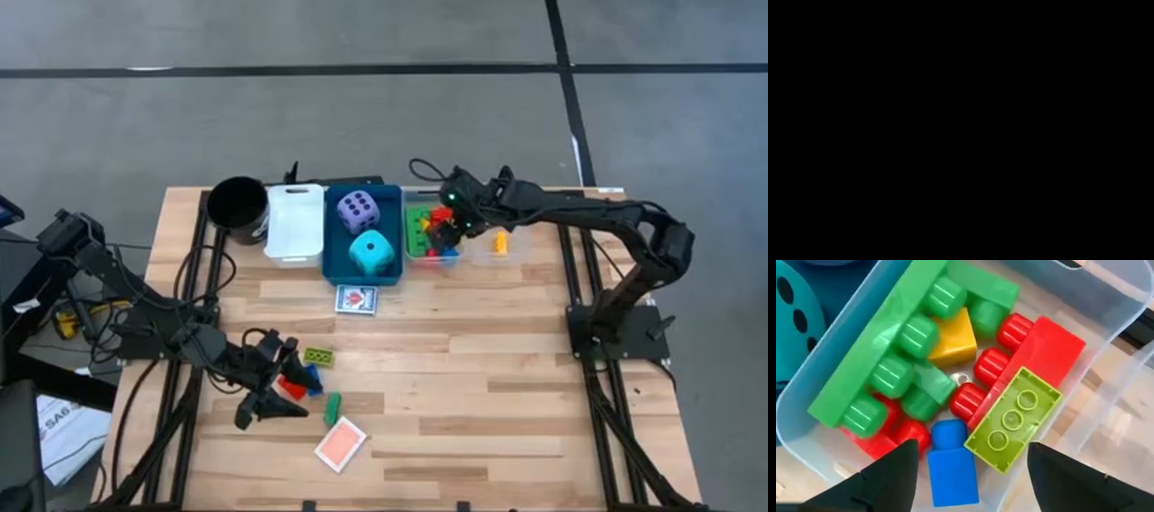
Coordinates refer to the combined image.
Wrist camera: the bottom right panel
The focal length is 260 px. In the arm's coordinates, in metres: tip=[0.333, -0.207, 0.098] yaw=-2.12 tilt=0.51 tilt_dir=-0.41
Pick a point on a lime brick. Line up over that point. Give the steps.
Lime brick: at (1013, 418)
Where the gripper would land: (972, 448)
Offset right in the image ≈ 0.027 m
Offset up in the image ≈ 0.019 m
Image right, in the arm's axes = (cos(yaw), sin(yaw)) = (cos(-2.12), sin(-2.12)) = (-0.522, -0.853)
Image up, in the arm's axes = (-sin(yaw), cos(yaw)) = (0.853, -0.522)
Move = offset right · image right + offset up · image up = 0.027 · (-0.522, -0.853) + 0.019 · (0.853, -0.522) = (0.002, -0.033) m
Target = tip + move = (0.333, -0.207) + (0.002, -0.033) = (0.335, -0.240) m
Distance to move = √(0.002² + (-0.033)²) = 0.033 m
Lined up before moving (within 0.02 m)? 0.033 ≥ 0.02, so no
